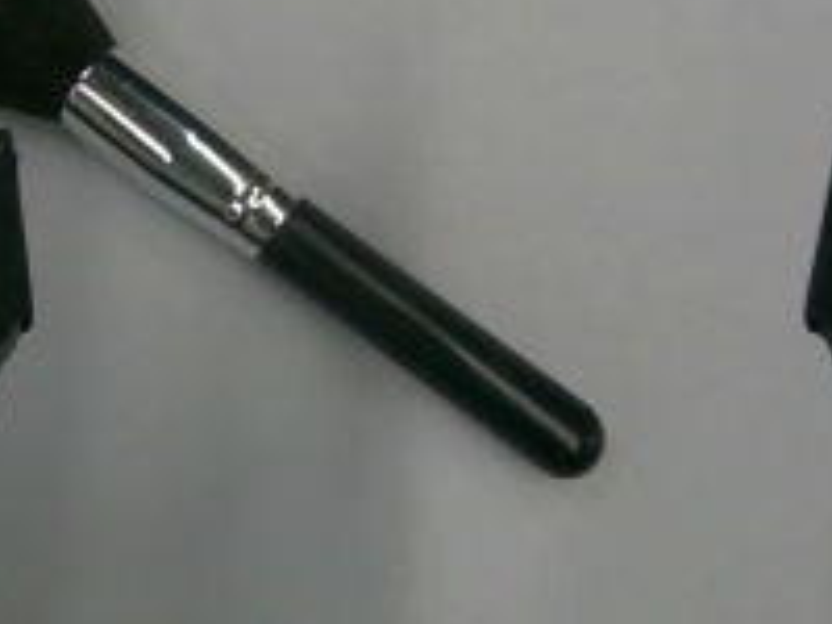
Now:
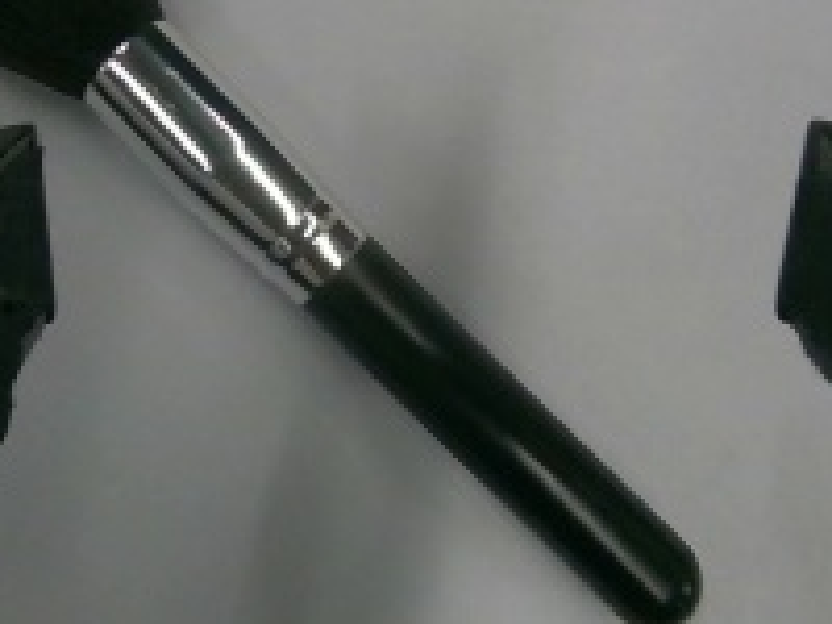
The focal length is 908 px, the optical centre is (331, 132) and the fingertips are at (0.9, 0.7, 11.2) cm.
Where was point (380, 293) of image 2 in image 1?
[320, 238]
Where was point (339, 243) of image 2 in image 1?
[278, 203]
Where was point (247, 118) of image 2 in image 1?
[193, 116]
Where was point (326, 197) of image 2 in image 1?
[264, 169]
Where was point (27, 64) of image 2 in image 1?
[9, 96]
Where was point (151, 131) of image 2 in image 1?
[118, 135]
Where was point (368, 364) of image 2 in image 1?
[317, 298]
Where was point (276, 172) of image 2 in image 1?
[222, 154]
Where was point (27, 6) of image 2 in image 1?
[7, 47]
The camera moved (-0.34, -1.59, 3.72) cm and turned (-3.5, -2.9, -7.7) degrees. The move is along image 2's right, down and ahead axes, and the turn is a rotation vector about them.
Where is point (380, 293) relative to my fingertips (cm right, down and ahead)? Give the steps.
Match in image 1: (320, 238)
Lens distortion: small
Corrected for the turn = (320, 238) rotated by (3.5, 2.9, 7.7) degrees = (355, 183)
Parallax in y = 183 - 293 = -110 px
Pixels from centre = 183 - 132 = 51 px
Depth = (focal length × move down - pixels from centre × move ahead) / parallax = (908 × (-1.59) - 51 × 3.72) / (-110) = (-1443.72 - 189.72) / (-110) = -1633.44 / (-110) = 14.8 cm
Right of the camera = (x - centre x) × depth / focal length = (380 - 331) × 14.8 / 908 = 0.8 cm
Down from the camera = (y - centre y) × depth / focal length = (293 - 132) × 14.8 / 908 = 2.6 cm
Offset = (right, down, depth) - fingertips = (0.8, 2.6, 14.8) - (0.9, 0.7, 11.2) = (-0.1, 1.9, 3.6) cm
Between the fingers? no
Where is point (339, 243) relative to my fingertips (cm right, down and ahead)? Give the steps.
Match in image 1: (278, 203)
Lens distortion: small
Corrected for the turn = (278, 203) rotated by (3.5, 2.9, 7.7) degrees = (319, 143)
Parallax in y = 143 - 243 = -100 px
Pixels from centre = 143 - 132 = 11 px
Depth = (focal length × move down - pixels from centre × move ahead) / parallax = (908 × (-1.59) - 11 × 3.72) / (-100) = (-1443.72 - 40.92) / (-100) = -1484.64 / (-100) = 14.8 cm
Right of the camera = (x - centre x) × depth / focal length = (339 - 331) × 14.8 / 908 = 0.1 cm
Down from the camera = (y - centre y) × depth / focal length = (243 - 132) × 14.8 / 908 = 1.8 cm
Offset = (right, down, depth) - fingertips = (0.1, 1.8, 14.8) - (0.9, 0.7, 11.2) = (-0.8, 1.1, 3.6) cm
Between the fingers? no
